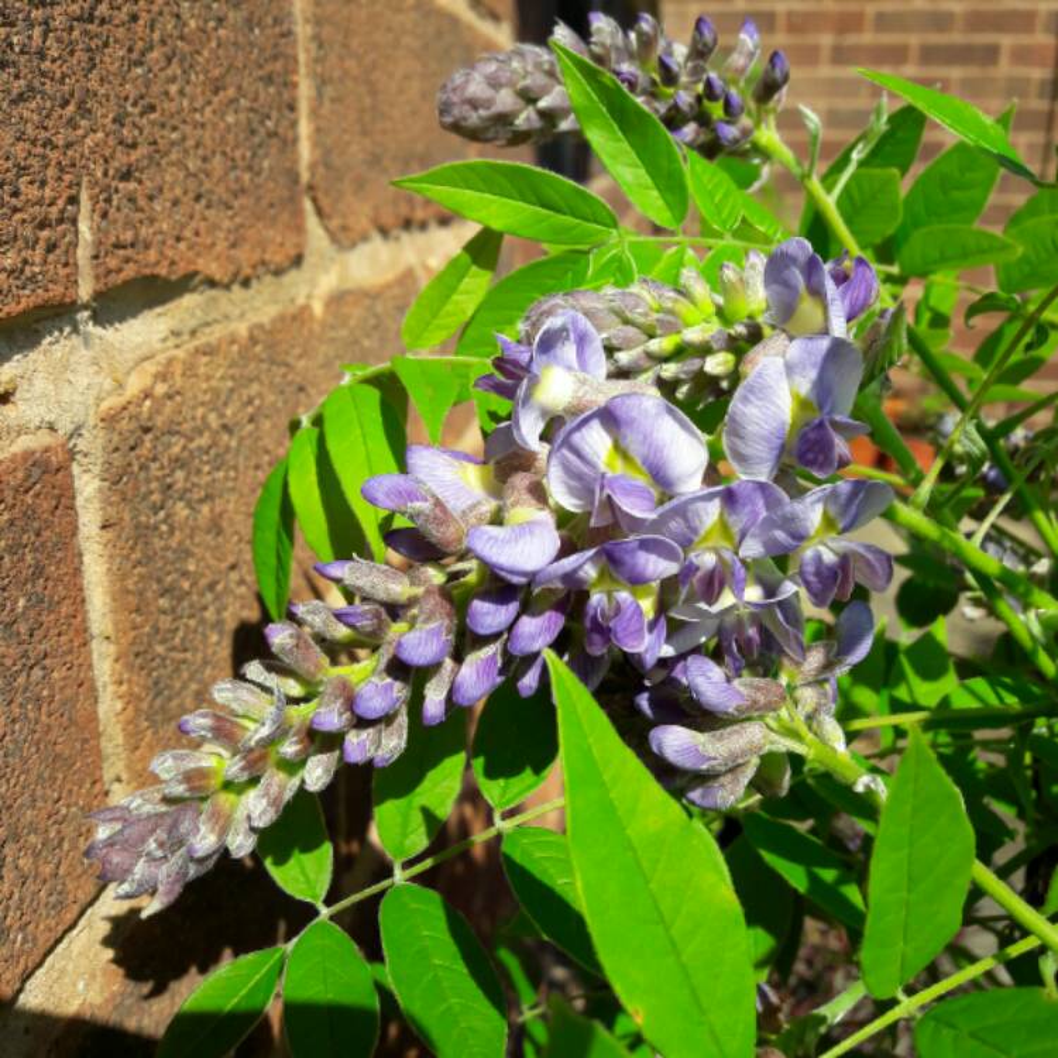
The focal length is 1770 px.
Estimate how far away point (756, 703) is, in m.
0.209
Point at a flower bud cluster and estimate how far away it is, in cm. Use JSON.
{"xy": [573, 567], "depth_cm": 20.0}
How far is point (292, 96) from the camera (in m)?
0.345
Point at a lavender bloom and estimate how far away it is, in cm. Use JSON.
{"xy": [625, 460], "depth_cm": 20.4}
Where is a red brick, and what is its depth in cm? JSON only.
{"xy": [209, 497], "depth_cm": 30.0}
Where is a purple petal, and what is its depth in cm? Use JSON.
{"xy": [759, 421], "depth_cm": 20.4}
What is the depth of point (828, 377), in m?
0.204
